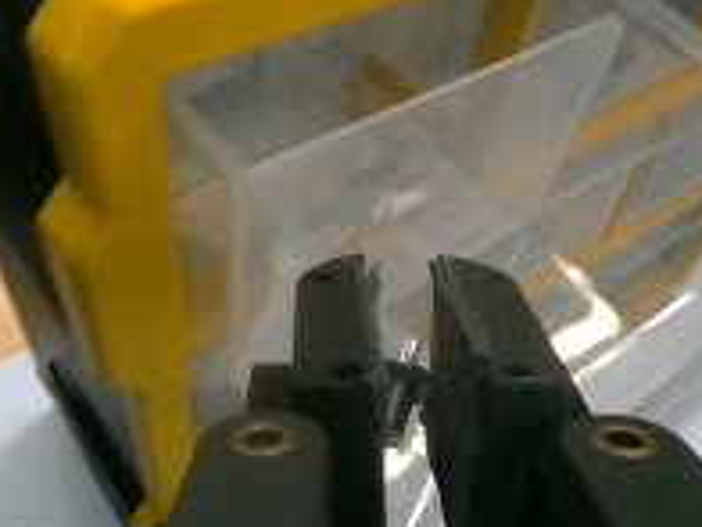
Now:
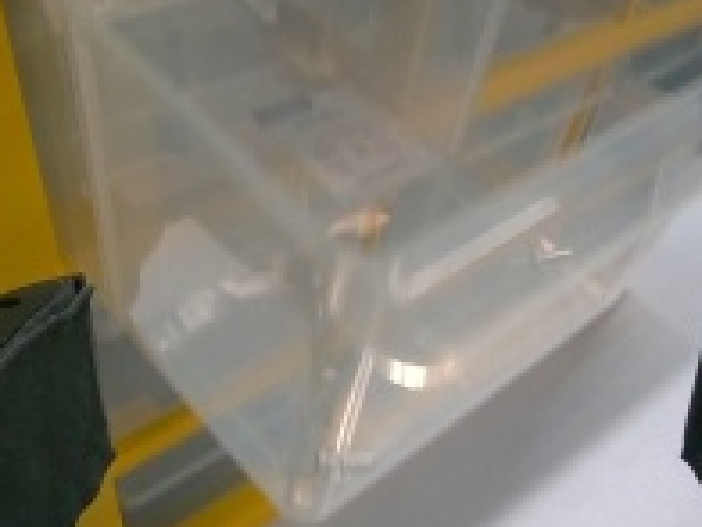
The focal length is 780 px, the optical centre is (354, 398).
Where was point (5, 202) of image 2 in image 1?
[149, 292]
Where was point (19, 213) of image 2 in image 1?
[159, 299]
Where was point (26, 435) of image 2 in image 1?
on the gripper
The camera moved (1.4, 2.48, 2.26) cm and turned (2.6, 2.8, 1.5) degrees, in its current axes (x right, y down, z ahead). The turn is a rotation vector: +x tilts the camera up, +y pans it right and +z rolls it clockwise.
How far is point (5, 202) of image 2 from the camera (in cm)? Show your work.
Same point in image 1: (149, 292)
Lens distortion: small
Without the rotation = (149, 292) rotated by (-2.6, -2.8, -1.5) degrees = (107, 333)
Disparity in y = 333 - 202 = 131 px
Pixels from centre = 333 - 398 = -65 px
Depth = (focal length × move down - pixels from centre × move ahead) / disparity = (780 × 2.48 - (-65) × 2.26) / 131 = (1934.4 - (-146.9)) / 131 = 2081.3 / 131 = 15.9 cm
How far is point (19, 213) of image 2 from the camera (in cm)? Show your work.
Same point in image 1: (159, 299)
Lens distortion: small
Without the rotation = (159, 299) rotated by (-2.6, -2.8, -1.5) degrees = (117, 339)
Disparity in y = 339 - 213 = 126 px
Pixels from centre = 339 - 398 = -59 px
Depth = (focal length × move down - pixels from centre × move ahead) / disparity = (780 × 2.48 - (-59) × 2.26) / 126 = (1934.4 - (-133.34)) / 126 = 2067.74 / 126 = 16.4 cm
